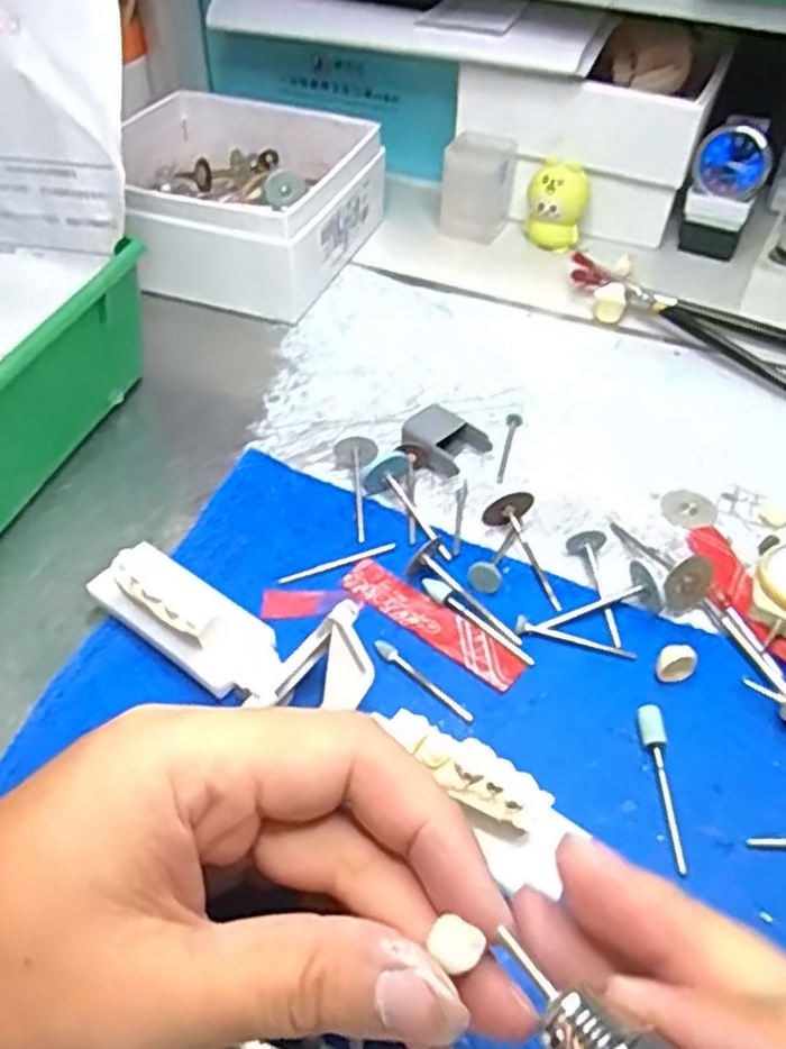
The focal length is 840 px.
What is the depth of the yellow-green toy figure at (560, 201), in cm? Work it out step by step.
Opposite edges: (557, 161), (557, 252)
Actual span ≈ 5.1 cm
Apparent span = 252 − 161 = 91 px
Distance = focal length × actual span ÷ apparent span = 840 × 5.1 ÷ 91 = 47.1 cm
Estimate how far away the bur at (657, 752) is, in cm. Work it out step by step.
Opposite edges: (646, 704), (681, 877)
Actual span ≈ 5.1 cm
Apparent span = √((681 − 646)² + (877 − 704)²) = 177 px
Distance = focal length × actual span ÷ apparent span = 840 × 5.1 ÷ 177 = 24.2 cm
